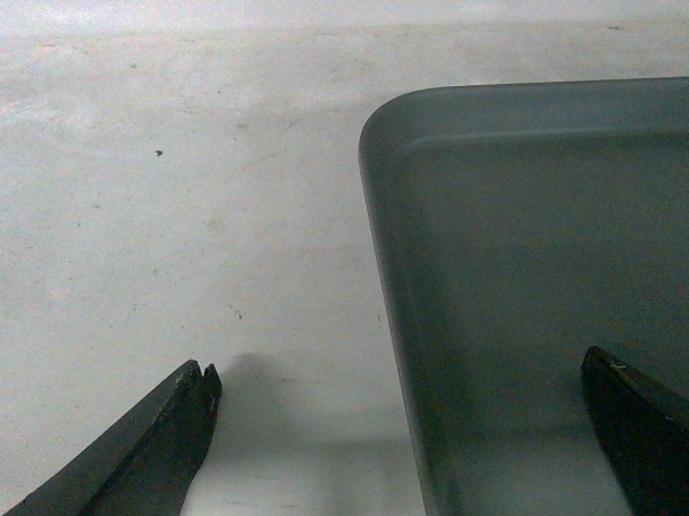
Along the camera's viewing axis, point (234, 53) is 21.7 cm out.
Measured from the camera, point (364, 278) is 12.9 cm away.
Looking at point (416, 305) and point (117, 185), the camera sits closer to point (416, 305).
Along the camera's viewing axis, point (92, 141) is 17.3 cm out.
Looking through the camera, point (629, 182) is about 15.6 cm away.
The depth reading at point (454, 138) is 16.7 cm.
